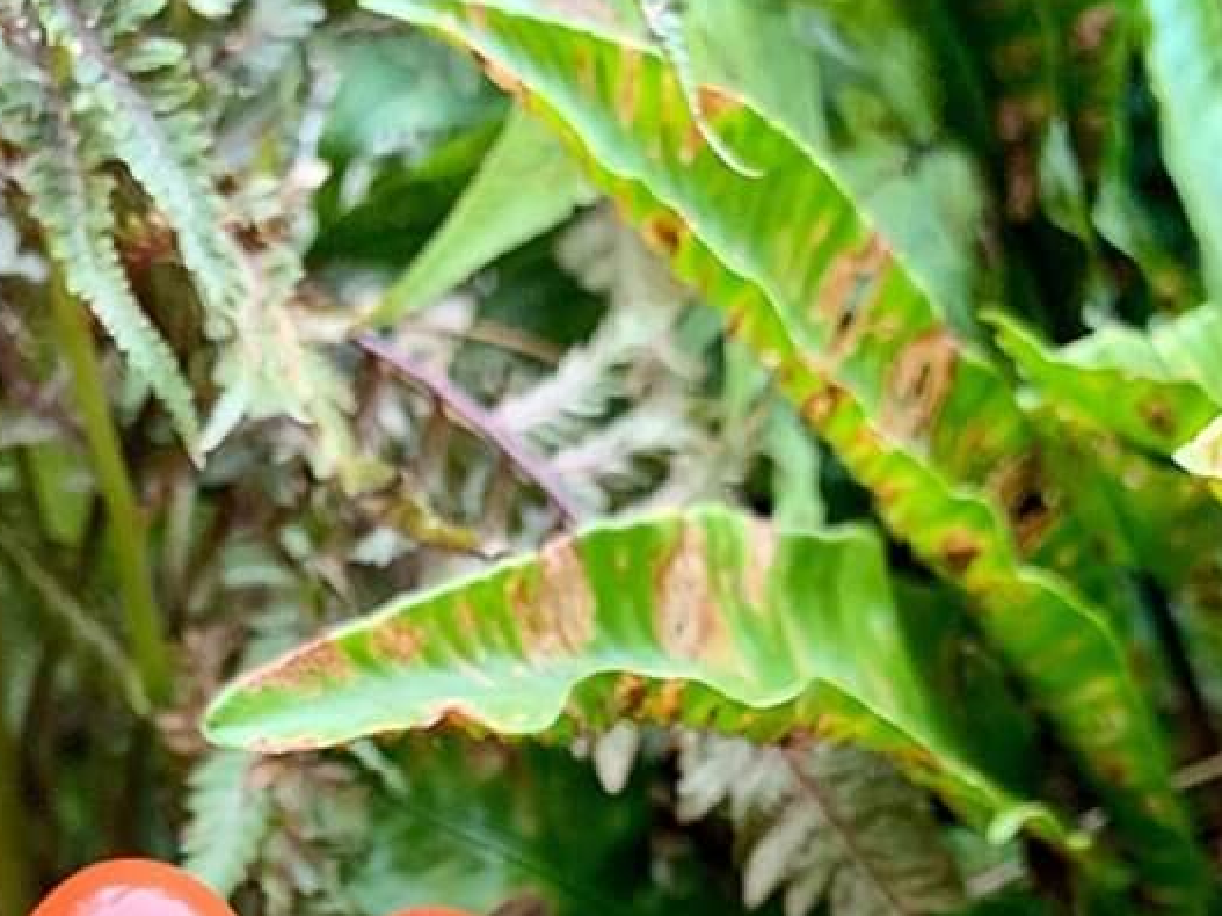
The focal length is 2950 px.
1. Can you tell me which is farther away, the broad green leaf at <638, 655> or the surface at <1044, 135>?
surface at <1044, 135>
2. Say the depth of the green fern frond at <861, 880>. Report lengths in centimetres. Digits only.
32.8
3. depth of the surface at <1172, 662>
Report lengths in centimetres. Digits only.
36.2
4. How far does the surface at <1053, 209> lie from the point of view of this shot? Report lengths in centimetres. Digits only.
36.3
